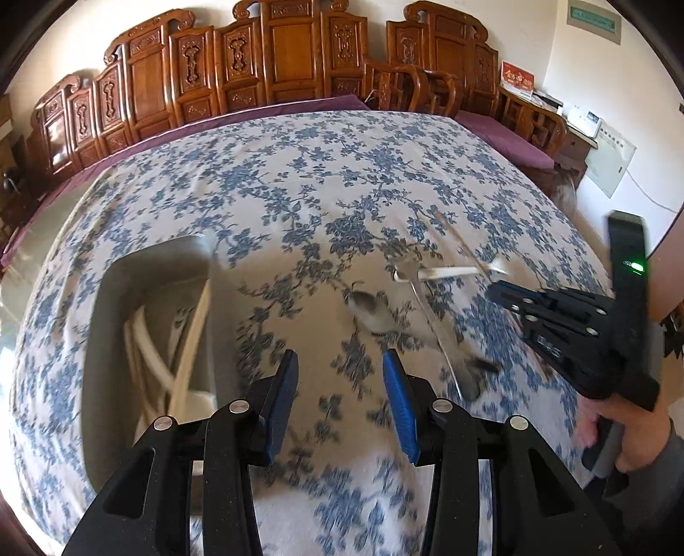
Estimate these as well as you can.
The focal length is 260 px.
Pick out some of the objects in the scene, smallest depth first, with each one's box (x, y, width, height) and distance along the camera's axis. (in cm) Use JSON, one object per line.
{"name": "wooden chopstick", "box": [168, 280, 42, 140], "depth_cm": 14.5}
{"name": "wooden chopstick", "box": [123, 321, 33, 105], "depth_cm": 15.3}
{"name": "metal fork", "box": [390, 256, 91, 146], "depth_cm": 18.3}
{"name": "metal fork", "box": [167, 306, 27, 64], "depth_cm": 20.3}
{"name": "metal spoon", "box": [345, 290, 94, 59], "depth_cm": 21.9}
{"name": "white spoon", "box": [392, 256, 117, 27], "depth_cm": 23.3}
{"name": "purple seat cushion", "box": [455, 111, 99, 59], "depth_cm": 76.0}

